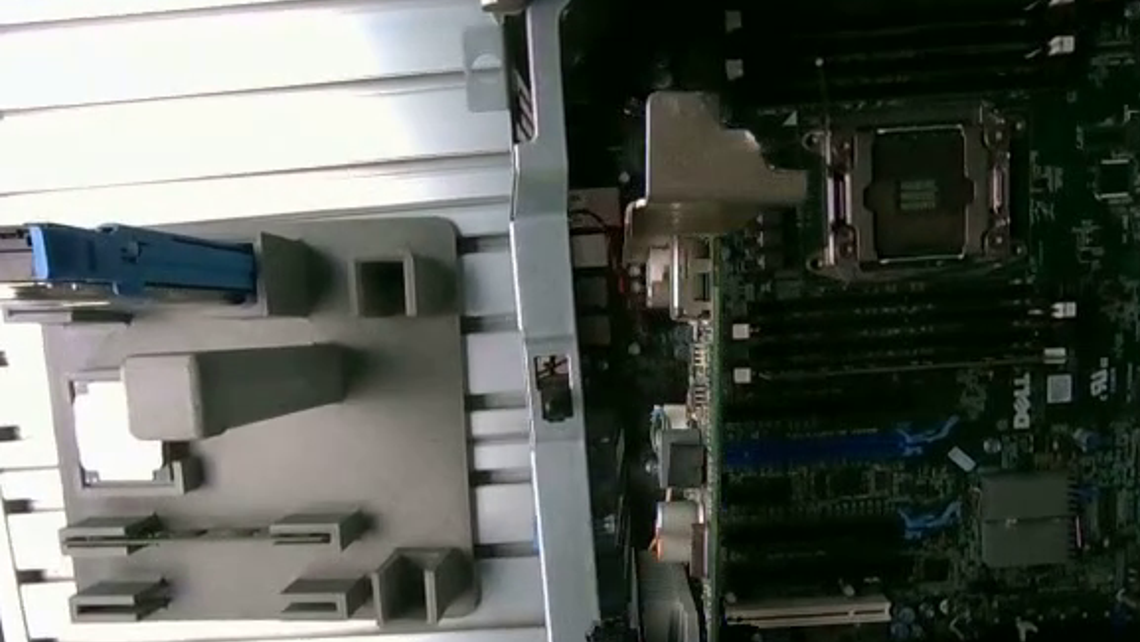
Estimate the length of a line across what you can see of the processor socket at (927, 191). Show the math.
Real span ≈ 8.5 cm
Edge pixels: (825, 193), (1009, 190)
Span in pixels = √((1009 - 825)² + (193 - 190)²) = 184 px
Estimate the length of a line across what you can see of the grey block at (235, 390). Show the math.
Real span ≈ 2.8 cm
Edge pixels: (233, 349), (237, 424)
Span in pixels = √((237 - 233)² + (424 - 349)²) = 75 px
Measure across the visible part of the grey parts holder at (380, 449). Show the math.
Real span ≈ 20.6 cm
Edge pixels: (246, 223), (272, 617)
Span in pixels = √((272 - 246)² + (617 - 223)²) = 395 px
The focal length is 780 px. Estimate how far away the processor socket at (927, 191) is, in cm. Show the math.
Distance from the camera = focal length · real span / span in pixels = 780 · 8.5 / 184 = 36.0 cm
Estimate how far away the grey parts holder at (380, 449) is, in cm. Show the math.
Distance from the camera = focal length · real span / span in pixels = 780 · 20.6 / 395 = 40.7 cm
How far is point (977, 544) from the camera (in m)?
0.39
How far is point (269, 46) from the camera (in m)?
0.38
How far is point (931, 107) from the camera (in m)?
0.35
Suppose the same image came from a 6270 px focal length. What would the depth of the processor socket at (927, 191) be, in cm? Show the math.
Distance from the camera = focal length · real span / span in pixels = 6270 · 8.5 / 184 = 289.6 cm
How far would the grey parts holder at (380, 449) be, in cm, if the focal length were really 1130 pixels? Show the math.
Distance from the camera = focal length · real span / span in pixels = 1130 · 20.6 / 395 = 58.9 cm
